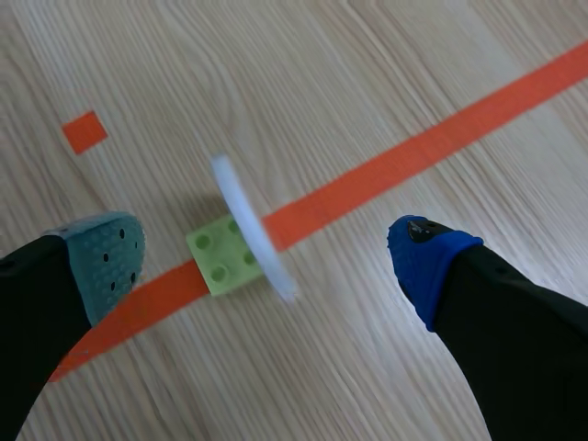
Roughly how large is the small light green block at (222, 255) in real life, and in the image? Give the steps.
True size ≈ 3.6 cm
Edge pixels: (207, 224), (238, 286)
Apparent size = √((238 − 207)² + (286 − 224)²) = 69 px
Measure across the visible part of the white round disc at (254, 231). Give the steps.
True size ≈ 8.9 cm
Edge pixels: (214, 156), (289, 298)
Apparent size = √((289 − 214)² + (298 − 156)²) = 161 px
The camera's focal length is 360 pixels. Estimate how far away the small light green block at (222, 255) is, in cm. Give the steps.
Depth = focal length × true size ÷ apparent size = 360 × 3.6 ÷ 69 = 18.8 cm
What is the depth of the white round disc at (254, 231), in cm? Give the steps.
Depth = focal length × true size ÷ apparent size = 360 × 8.9 ÷ 161 = 19.9 cm
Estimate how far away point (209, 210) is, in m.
0.197
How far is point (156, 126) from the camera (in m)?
0.208
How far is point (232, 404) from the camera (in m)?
0.176
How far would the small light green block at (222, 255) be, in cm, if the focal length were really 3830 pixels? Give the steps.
Depth = focal length × true size ÷ apparent size = 3830 × 3.6 ÷ 69 = 199.8 cm
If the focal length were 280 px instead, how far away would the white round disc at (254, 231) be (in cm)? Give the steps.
Depth = focal length × true size ÷ apparent size = 280 × 8.9 ÷ 161 = 15.5 cm
